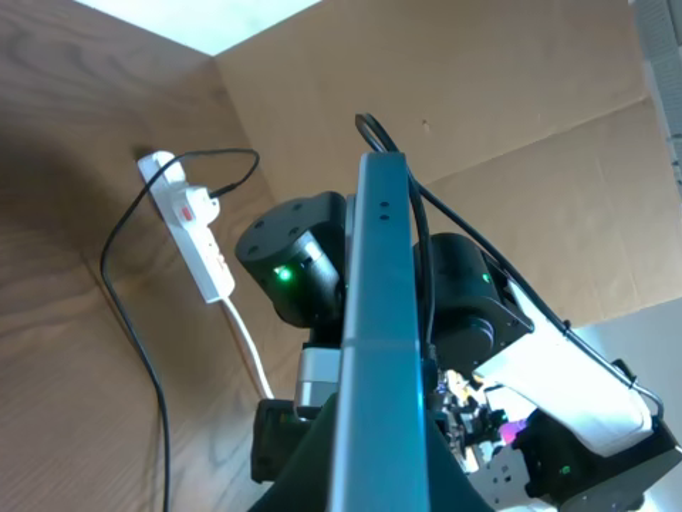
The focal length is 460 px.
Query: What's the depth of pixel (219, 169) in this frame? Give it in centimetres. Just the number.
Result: 82.6
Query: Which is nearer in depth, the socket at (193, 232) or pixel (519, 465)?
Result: pixel (519, 465)
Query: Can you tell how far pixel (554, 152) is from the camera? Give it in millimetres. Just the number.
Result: 881
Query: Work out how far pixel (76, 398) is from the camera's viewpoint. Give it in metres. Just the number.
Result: 0.396
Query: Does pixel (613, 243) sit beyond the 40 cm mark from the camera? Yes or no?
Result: yes
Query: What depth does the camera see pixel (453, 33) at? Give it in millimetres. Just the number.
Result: 861
